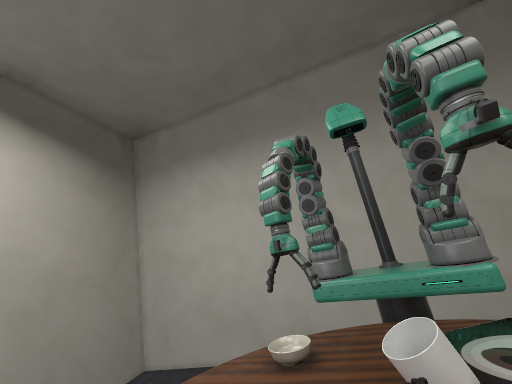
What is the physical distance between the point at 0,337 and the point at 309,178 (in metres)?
2.448

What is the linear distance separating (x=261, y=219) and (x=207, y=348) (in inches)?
58.97

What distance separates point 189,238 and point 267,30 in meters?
2.374

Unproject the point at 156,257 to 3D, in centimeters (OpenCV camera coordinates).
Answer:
(-125.9, 82.9, 292.1)

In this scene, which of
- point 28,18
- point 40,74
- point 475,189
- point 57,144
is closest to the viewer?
point 28,18

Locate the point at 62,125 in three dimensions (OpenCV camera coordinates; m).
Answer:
(-2.099, -0.721, 2.504)

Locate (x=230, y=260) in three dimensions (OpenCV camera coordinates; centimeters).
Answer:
(-28.7, 77.1, 259.9)

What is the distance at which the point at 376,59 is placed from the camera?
2.526 metres

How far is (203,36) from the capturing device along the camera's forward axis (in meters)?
2.111

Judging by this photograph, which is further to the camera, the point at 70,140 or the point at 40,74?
the point at 70,140

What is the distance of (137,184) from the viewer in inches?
128.59

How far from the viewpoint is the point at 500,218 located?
192.0 centimetres

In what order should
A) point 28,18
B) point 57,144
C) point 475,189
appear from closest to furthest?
point 28,18 → point 475,189 → point 57,144

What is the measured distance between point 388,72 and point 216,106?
9.074ft

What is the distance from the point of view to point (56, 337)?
6.475 feet

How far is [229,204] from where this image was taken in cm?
274.3

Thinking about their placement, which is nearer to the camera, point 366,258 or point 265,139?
point 366,258

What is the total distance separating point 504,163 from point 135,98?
12.122 feet

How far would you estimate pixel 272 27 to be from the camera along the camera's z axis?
2153 millimetres

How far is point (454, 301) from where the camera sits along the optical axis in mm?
1908

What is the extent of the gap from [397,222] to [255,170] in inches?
60.63

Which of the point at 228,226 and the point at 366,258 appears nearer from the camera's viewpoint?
the point at 366,258

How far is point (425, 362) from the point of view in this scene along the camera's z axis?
0.347 m
